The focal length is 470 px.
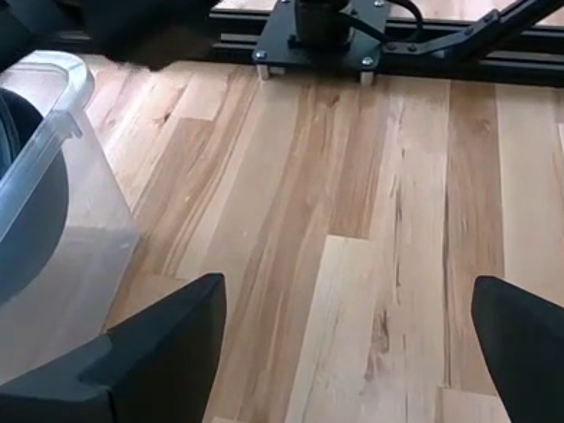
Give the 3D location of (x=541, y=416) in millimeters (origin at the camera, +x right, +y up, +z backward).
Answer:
(46, -36, -78)

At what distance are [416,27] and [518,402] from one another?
0.46 metres

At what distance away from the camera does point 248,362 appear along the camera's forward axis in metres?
0.31

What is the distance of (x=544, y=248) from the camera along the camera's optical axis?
331mm

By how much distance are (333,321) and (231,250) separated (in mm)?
98

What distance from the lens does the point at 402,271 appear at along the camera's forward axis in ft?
1.09

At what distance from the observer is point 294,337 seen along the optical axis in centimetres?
31.2

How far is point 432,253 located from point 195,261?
0.587ft

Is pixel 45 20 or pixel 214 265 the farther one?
pixel 214 265

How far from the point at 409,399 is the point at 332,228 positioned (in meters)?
0.14

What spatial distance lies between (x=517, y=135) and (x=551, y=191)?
0.07m

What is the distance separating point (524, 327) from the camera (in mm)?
83

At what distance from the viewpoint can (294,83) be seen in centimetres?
48.0

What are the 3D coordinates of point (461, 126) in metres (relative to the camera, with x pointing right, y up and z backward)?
(0.165, 0.078, -0.417)

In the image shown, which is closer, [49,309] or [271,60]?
[49,309]

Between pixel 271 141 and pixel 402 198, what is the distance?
0.436 ft

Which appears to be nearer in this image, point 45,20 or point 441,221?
point 45,20

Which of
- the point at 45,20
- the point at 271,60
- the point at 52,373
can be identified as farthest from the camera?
the point at 271,60

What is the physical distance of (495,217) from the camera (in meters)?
0.35

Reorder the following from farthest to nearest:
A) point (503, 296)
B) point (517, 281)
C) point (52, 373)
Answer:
point (517, 281) → point (503, 296) → point (52, 373)

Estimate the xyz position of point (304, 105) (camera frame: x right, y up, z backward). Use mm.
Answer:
(23, 104, -458)

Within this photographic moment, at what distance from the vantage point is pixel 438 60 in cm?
44.9

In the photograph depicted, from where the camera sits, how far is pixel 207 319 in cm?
9.1
